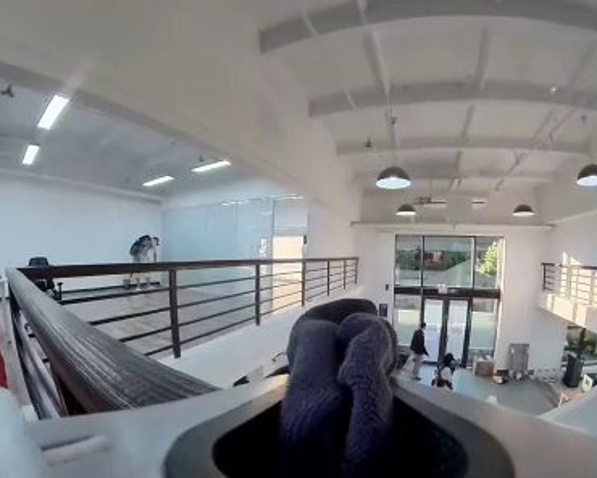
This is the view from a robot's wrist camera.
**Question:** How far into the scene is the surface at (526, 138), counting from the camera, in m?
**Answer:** About 3.206 metres.

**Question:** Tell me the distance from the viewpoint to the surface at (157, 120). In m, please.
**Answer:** About 1.813 metres.

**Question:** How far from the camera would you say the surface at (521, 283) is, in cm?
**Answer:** About 496.7 centimetres.

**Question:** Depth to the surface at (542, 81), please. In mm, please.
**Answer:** About 2025 millimetres.

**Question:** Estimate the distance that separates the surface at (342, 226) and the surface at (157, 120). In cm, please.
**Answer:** About 541.7 centimetres.

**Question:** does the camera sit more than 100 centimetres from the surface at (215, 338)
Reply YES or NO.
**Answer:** YES.

